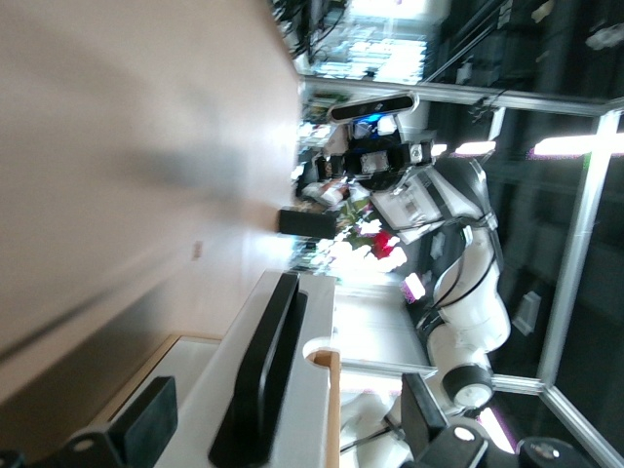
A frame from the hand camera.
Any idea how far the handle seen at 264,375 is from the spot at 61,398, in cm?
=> 18 centimetres
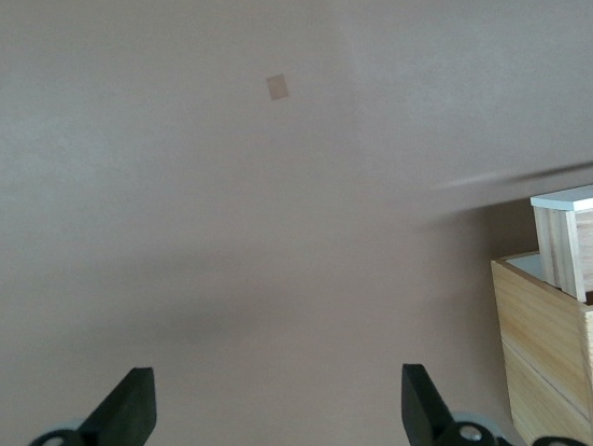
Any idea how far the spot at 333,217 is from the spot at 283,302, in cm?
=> 14 centimetres
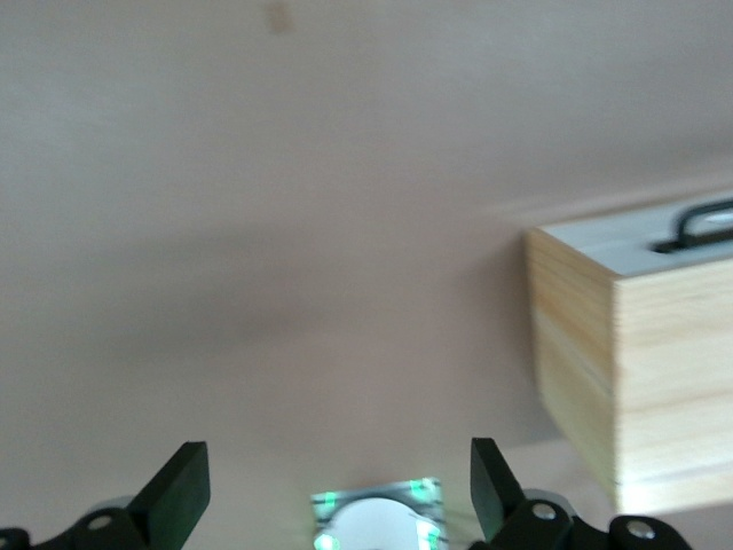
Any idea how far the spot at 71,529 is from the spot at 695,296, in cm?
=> 43 centimetres
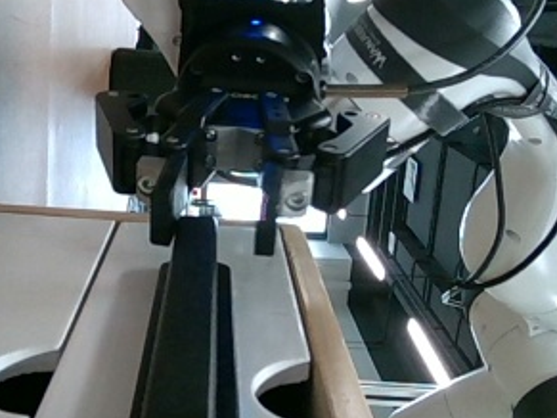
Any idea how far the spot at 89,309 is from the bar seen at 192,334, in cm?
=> 10 centimetres
